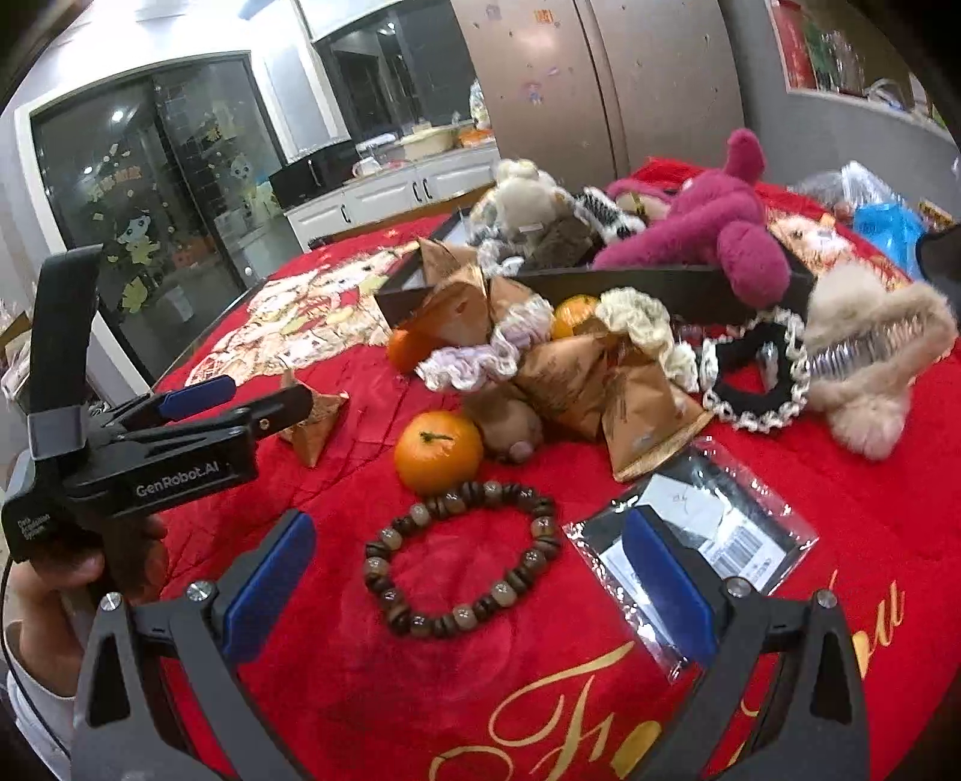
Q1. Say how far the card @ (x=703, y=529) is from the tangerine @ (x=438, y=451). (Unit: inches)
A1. Close to 4.4 inches.

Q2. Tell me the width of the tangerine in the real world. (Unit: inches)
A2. Looks like 1.6 inches.

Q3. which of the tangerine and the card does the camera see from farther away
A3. The tangerine is further.

